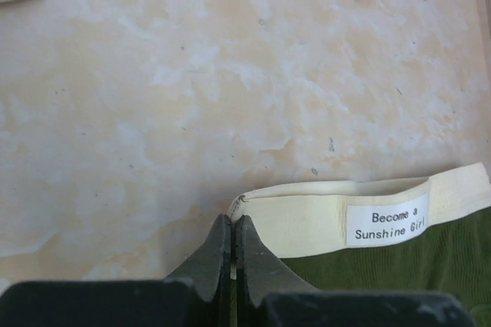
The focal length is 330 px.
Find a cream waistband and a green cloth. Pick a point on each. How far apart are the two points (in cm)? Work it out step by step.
Cream waistband: pixel (317, 218), depth ≈ 19.4 cm
Green cloth: pixel (455, 261), depth ≈ 25.1 cm
Offset across the image ≈ 12.9 cm
Depth offset = 25.1 - 19.4 = 5.7 cm
Straight-line distance = √(offset across the image² + depth offset²) = √(12.9² + 5.7²) = 14.1 cm
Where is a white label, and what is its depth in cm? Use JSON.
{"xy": [382, 225], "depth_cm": 21.2}
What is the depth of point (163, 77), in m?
0.19
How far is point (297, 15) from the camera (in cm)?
24.0
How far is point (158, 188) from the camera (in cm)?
17.9
